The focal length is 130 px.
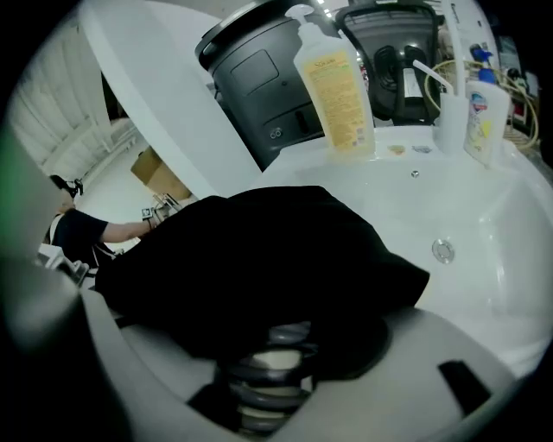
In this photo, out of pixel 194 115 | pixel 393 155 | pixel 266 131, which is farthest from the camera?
pixel 266 131

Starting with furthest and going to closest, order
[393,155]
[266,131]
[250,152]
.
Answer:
[250,152] → [266,131] → [393,155]

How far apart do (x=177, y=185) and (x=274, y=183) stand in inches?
54.51

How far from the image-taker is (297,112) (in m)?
0.40

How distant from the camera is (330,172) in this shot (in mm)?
277

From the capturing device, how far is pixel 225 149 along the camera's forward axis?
0.45m

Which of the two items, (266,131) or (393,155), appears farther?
(266,131)

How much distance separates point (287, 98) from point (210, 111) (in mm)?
288

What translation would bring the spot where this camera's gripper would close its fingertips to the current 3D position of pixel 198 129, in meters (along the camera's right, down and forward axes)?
(-0.270, -0.367, 0.245)

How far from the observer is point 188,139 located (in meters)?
0.34

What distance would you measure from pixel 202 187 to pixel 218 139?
0.635 ft

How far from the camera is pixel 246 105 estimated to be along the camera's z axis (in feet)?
1.37

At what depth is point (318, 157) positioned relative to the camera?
0.996 ft

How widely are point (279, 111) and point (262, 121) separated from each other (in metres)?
0.08

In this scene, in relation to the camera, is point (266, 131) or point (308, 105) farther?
point (266, 131)

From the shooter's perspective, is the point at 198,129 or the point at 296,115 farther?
the point at 296,115

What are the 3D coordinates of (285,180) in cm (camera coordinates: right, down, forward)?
(1.6, -9.9, 31.8)

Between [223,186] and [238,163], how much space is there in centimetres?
11.8

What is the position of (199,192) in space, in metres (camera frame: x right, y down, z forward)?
(-0.336, -0.118, 0.493)

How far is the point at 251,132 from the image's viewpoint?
0.50 metres

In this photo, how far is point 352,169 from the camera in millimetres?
249

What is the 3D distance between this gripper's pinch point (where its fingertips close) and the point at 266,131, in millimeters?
570

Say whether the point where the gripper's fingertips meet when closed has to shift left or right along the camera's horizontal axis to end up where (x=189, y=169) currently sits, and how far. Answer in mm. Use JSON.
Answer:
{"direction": "left", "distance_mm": 307}

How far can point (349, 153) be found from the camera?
0.23 m

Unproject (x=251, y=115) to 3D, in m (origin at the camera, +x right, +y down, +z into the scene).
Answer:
(-0.111, -0.429, 0.442)

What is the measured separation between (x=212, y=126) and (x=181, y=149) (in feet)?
0.51
